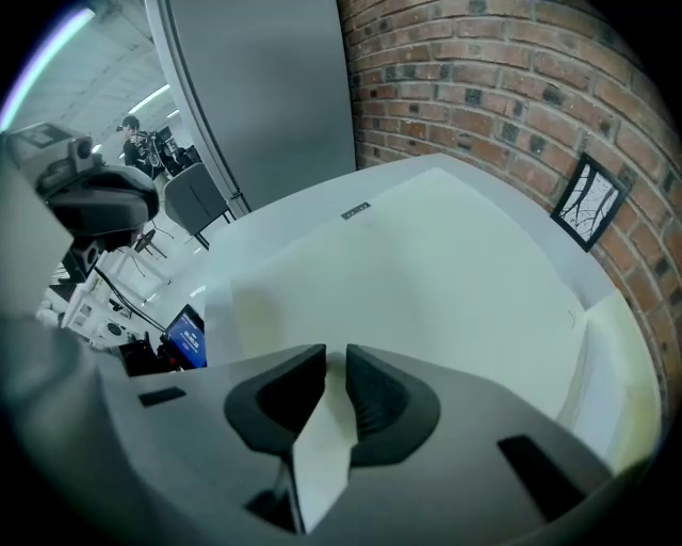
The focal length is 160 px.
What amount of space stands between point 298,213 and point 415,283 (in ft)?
0.63

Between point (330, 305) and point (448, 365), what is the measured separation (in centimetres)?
11.8

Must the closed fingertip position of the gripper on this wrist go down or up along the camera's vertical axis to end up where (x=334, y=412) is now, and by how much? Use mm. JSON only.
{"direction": "down", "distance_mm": 50}

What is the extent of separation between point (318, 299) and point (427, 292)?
0.347 feet

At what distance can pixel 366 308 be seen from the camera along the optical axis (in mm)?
143

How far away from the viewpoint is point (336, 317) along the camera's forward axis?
0.14m

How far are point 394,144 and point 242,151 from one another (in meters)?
0.52

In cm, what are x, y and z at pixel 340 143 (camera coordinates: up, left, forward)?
(50.1, -0.8, 55.0)

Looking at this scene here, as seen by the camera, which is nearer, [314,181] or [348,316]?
[348,316]

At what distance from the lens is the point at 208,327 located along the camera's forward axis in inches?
5.75

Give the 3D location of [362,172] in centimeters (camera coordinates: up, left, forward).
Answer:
(20.0, -5.0, 30.3)

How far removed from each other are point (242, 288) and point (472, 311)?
23.6 cm

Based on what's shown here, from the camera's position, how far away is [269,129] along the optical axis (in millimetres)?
403

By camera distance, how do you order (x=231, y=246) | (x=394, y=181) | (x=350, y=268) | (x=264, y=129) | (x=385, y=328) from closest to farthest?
(x=385, y=328) → (x=350, y=268) → (x=231, y=246) → (x=394, y=181) → (x=264, y=129)

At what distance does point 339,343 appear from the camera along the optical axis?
0.13 metres

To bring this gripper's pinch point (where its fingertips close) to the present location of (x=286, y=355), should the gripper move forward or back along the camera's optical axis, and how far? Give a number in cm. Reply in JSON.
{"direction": "back", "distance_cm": 2.0}

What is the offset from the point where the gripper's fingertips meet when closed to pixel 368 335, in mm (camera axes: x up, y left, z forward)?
(-4, -33, 26)

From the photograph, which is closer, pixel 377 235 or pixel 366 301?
pixel 366 301

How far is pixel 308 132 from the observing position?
46.8 centimetres

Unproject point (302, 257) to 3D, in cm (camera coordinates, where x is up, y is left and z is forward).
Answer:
(1.3, 4.0, 17.6)

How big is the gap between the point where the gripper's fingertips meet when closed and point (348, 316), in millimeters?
40

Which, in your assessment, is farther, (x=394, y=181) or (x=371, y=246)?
(x=394, y=181)

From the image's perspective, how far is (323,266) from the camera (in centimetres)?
16.9

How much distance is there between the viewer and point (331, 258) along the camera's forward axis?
6.82 inches

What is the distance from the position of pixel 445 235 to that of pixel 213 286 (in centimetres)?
29.9

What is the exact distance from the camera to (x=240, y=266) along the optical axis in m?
0.20

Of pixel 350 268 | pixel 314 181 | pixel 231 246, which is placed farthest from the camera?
pixel 314 181
